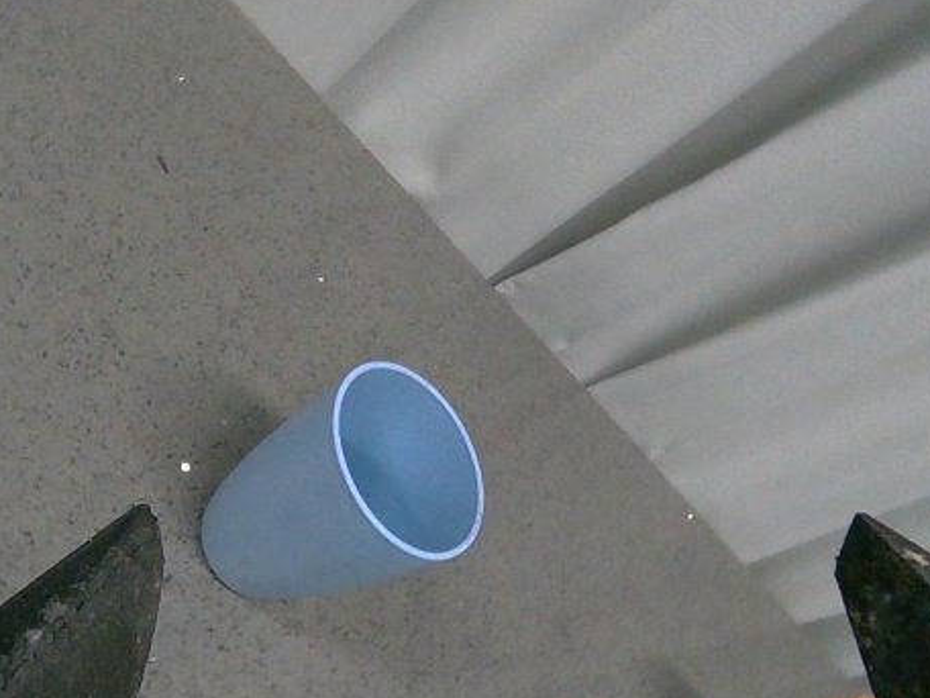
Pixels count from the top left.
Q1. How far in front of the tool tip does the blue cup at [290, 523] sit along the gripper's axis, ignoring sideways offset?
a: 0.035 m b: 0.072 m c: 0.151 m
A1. c

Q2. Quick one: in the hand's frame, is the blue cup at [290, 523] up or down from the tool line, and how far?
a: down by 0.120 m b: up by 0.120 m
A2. a

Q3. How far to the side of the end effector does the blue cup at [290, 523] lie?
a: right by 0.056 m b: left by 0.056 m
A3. b

